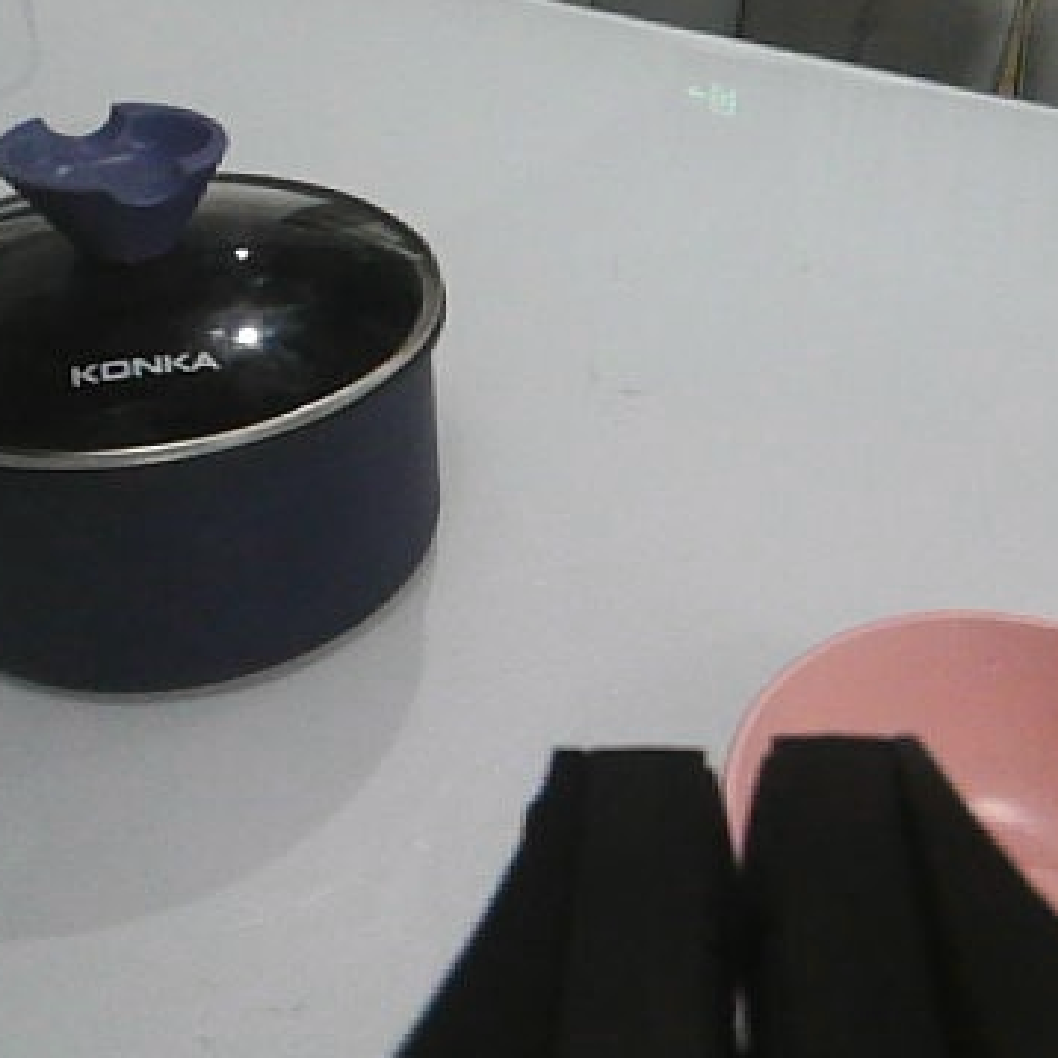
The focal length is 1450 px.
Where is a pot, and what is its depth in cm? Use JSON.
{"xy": [131, 388], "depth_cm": 37.8}
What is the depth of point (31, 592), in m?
0.39
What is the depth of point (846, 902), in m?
0.09
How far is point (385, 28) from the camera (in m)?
0.90
